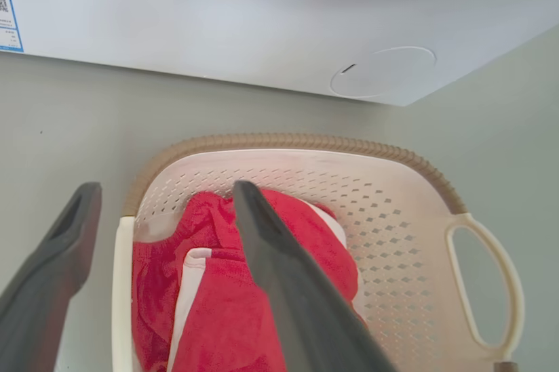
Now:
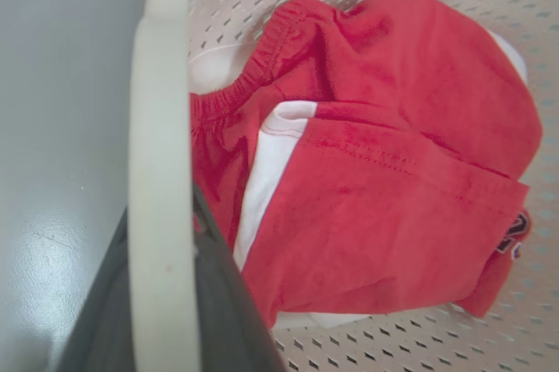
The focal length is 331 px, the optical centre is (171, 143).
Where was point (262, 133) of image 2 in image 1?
moved
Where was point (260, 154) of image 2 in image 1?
moved
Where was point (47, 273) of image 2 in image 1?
out of view
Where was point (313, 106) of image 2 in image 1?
moved
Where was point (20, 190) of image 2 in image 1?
out of view
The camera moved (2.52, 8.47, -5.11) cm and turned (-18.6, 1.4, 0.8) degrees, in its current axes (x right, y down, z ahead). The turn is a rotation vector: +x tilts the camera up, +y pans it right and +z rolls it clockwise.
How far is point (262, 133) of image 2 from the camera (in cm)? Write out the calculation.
Same point in image 1: it moved, so can't triangulate
Depth by eye ~ 15.6 cm
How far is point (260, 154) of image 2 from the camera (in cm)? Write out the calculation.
Same point in image 1: it moved, so can't triangulate
Depth by eye ~ 15.5 cm
